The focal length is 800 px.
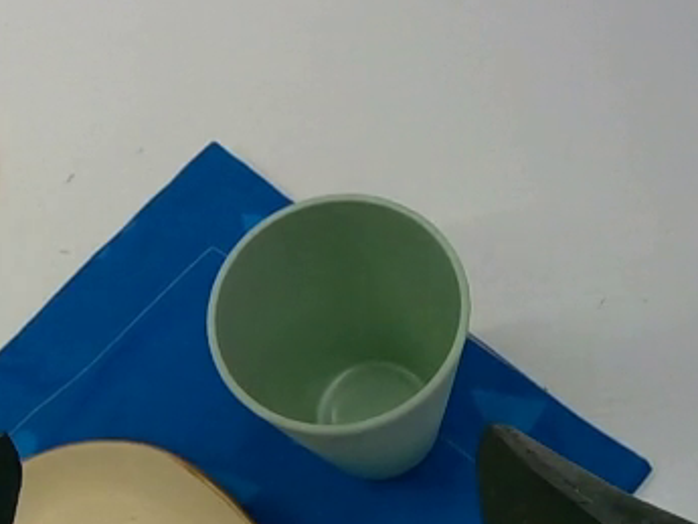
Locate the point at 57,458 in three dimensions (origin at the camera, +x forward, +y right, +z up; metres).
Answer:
(0.360, -0.137, -0.092)

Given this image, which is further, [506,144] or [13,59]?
[13,59]

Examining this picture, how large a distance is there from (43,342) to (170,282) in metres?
0.08

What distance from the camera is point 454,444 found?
35.8cm

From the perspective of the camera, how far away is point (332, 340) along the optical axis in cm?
35.8

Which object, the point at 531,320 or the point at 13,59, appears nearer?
the point at 531,320

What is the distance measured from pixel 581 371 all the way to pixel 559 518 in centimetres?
28.1

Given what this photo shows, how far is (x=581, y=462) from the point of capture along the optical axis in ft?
1.14

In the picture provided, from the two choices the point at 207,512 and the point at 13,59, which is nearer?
the point at 207,512

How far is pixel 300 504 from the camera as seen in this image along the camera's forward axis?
0.35 metres

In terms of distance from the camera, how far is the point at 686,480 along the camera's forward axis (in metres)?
0.34

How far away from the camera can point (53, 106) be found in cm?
49.9

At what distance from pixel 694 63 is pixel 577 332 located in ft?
0.55

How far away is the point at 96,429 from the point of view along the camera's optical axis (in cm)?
38.3

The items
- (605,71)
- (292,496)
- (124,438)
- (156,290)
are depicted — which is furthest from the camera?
(605,71)

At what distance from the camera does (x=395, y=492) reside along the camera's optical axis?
35.1 centimetres

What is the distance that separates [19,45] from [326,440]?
402 mm

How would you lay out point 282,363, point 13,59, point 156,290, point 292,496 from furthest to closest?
point 13,59, point 156,290, point 292,496, point 282,363

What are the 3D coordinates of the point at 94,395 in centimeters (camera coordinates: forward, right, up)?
(39.2, -12.9, -6.8)

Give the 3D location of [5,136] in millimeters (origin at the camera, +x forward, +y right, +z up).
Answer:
(494, -216, 79)

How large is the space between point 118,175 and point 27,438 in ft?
0.54

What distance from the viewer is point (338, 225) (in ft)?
0.97

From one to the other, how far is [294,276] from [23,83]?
302mm
